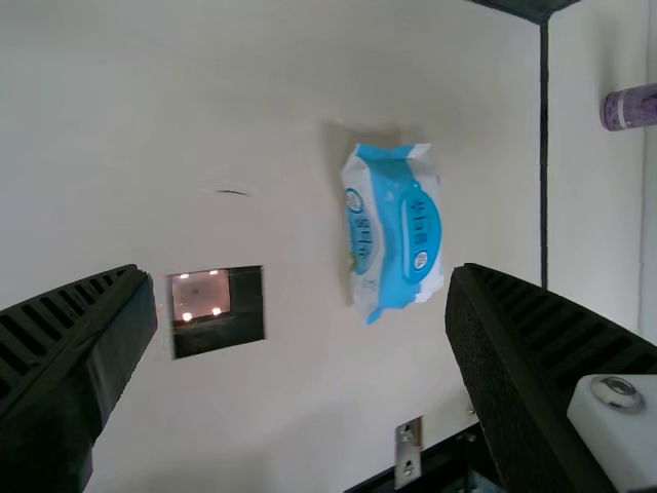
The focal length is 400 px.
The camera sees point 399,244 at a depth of 12.0 inches.
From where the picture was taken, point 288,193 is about 12.6 inches away.
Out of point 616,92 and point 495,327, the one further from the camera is point 616,92.
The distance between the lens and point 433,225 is 12.5 inches.
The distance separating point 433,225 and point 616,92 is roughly 18.8 inches.
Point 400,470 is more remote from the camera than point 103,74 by 6.5 inches.
